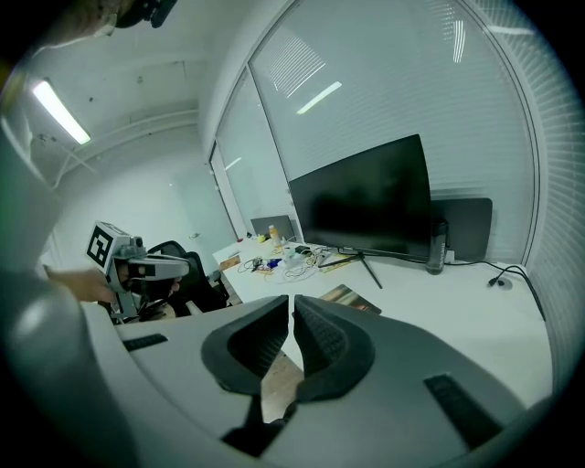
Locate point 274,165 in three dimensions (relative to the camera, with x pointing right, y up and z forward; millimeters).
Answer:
(-131, 501, 1005)

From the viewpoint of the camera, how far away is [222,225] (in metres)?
2.823

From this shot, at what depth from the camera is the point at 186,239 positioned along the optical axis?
8.153 feet

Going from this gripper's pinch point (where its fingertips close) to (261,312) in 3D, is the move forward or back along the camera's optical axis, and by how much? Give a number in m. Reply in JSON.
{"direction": "back", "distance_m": 0.029}

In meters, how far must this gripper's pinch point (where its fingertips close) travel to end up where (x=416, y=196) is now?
0.427

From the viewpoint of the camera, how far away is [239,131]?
1212 millimetres

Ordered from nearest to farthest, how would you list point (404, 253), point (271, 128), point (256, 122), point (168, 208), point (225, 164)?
point (404, 253)
point (271, 128)
point (256, 122)
point (225, 164)
point (168, 208)

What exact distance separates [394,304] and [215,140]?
2745mm

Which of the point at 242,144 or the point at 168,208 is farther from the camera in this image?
the point at 168,208

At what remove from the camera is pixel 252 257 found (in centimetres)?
116.2

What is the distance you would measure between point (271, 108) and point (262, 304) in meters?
1.162

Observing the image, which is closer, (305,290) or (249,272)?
(305,290)

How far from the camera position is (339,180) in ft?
1.607

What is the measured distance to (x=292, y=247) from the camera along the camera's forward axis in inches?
42.91

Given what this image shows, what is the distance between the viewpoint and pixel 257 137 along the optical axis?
103.6cm

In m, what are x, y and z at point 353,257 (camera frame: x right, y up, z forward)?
(0.304, -0.131, 0.642)

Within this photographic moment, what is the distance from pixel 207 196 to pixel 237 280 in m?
2.520

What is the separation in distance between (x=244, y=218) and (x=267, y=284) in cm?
151.0

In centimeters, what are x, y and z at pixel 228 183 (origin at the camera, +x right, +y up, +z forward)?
(-103.0, 77.0, 206.3)

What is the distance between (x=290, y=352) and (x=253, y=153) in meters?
1.416

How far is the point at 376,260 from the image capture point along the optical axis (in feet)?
1.942

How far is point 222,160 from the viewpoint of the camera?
73.92 inches

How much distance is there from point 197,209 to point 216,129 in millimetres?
1663

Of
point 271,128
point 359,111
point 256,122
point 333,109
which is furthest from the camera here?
point 256,122

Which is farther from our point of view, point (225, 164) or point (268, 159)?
point (225, 164)

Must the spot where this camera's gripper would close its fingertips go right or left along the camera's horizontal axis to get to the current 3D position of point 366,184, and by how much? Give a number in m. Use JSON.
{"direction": "right", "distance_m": 0.253}

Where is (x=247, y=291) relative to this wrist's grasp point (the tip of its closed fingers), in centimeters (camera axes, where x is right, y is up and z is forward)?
(-23.4, -27.6, 59.1)
